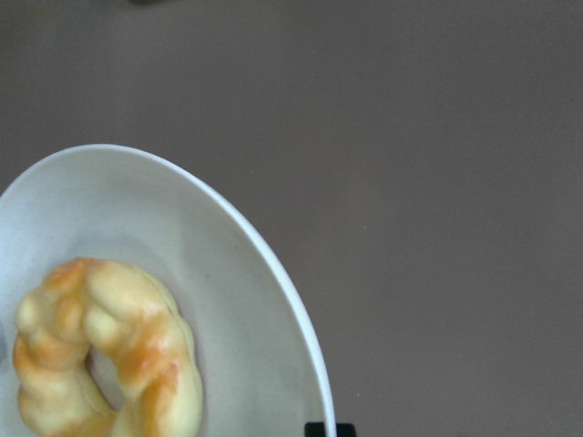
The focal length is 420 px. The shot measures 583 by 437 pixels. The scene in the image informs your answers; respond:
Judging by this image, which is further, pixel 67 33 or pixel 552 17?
pixel 67 33

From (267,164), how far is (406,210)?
0.398ft

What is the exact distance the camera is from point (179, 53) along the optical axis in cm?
38.0

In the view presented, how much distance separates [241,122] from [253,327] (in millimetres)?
237

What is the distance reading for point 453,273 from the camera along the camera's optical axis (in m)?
0.306

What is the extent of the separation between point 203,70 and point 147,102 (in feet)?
0.225

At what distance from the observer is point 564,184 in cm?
27.4

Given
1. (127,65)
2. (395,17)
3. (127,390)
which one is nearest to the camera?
(127,390)

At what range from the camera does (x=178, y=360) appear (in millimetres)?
165

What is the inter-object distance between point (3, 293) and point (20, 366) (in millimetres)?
43

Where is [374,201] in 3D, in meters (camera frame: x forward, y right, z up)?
(0.323, 0.063, 0.012)

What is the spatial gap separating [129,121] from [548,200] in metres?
0.363

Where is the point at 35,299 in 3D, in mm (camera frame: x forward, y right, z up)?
(187, -114, -37)

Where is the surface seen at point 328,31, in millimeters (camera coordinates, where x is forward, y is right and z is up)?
(324, 28, 143)

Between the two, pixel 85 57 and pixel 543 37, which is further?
pixel 85 57

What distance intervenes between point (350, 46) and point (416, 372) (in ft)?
0.832

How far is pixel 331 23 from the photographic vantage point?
1.060ft

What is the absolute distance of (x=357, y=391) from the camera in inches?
13.49

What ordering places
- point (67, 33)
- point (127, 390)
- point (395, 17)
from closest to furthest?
point (127, 390) → point (395, 17) → point (67, 33)

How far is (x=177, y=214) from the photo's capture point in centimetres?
17.0

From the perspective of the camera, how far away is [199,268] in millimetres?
170

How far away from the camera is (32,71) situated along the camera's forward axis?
457mm

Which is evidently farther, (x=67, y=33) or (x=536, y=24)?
(x=67, y=33)
